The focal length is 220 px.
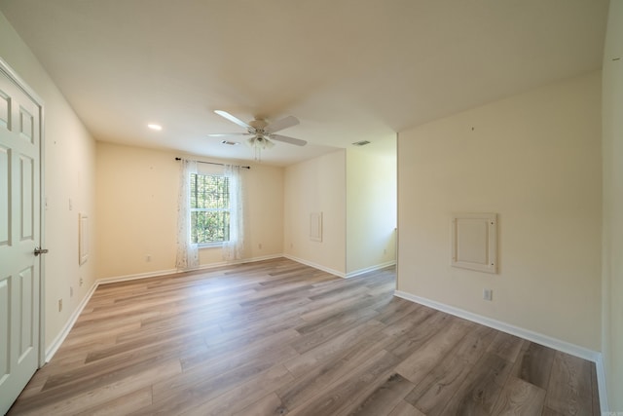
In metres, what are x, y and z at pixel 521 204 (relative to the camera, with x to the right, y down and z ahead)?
(2.15, -0.04, 2.26)

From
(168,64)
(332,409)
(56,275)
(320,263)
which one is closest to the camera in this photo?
(332,409)

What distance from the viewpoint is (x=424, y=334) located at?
7.68 ft

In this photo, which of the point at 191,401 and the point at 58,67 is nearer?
the point at 191,401

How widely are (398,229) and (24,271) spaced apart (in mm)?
3834

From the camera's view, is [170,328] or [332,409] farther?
[170,328]

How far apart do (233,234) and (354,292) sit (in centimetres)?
325

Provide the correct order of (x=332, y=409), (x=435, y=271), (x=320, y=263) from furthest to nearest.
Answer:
(x=320, y=263) > (x=435, y=271) > (x=332, y=409)

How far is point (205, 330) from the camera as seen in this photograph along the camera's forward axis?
95.0 inches

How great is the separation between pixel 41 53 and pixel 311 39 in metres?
2.06

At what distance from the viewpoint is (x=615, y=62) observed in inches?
49.5

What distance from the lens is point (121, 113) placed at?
2.73 metres

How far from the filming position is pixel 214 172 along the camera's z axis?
509 centimetres

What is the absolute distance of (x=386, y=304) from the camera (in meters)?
3.06

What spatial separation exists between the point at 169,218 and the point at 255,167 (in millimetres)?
2257

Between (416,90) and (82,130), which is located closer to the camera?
(416,90)

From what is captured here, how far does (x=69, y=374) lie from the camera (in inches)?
69.1

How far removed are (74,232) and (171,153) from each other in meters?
2.37

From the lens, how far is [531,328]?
2.21 m

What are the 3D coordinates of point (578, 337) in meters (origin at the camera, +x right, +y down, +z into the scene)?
(2.39, 1.16, 1.97)

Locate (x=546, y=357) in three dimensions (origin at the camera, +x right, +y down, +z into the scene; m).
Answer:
(2.09, 1.33, 1.96)

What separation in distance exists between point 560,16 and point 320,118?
2.07m

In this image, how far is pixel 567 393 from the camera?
160 cm
